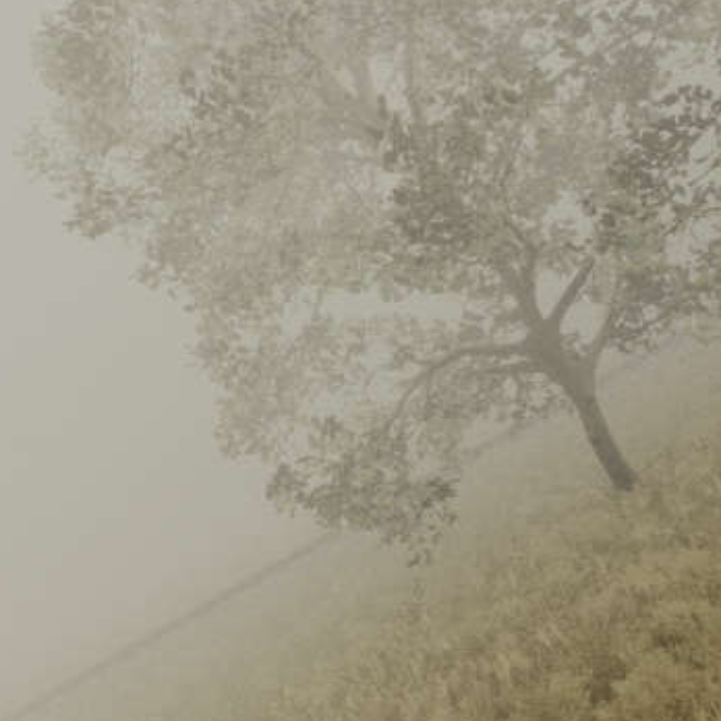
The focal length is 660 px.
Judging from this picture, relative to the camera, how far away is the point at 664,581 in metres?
8.74

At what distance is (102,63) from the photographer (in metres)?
8.51

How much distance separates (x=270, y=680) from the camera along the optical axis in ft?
42.6

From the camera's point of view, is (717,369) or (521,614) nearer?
(521,614)

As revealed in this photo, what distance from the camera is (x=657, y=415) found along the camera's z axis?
19.5 m

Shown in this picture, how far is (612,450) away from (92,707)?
647 inches

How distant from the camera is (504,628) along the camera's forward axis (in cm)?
1063

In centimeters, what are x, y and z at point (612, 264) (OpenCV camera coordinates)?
(386, -157, 1090)

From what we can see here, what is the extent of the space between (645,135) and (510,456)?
1765 cm

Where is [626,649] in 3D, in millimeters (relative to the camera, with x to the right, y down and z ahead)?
(2845, 3131, 8066)

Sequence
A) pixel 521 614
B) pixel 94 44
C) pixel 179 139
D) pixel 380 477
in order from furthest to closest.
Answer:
pixel 380 477 > pixel 521 614 > pixel 94 44 > pixel 179 139

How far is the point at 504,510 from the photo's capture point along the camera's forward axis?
687 inches

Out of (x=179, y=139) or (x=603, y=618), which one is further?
(x=603, y=618)

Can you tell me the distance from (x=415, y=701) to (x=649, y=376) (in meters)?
20.6

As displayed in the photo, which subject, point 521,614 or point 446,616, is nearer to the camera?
point 521,614

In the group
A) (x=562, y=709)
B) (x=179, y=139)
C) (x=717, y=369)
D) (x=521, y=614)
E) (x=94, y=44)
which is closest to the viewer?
(x=562, y=709)

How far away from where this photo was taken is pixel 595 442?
44.2 feet

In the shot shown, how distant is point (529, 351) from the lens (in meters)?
14.1

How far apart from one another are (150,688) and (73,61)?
1629 cm

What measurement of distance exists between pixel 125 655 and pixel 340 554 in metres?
8.83

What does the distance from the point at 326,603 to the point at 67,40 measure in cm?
1402

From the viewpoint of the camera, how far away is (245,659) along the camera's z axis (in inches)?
646
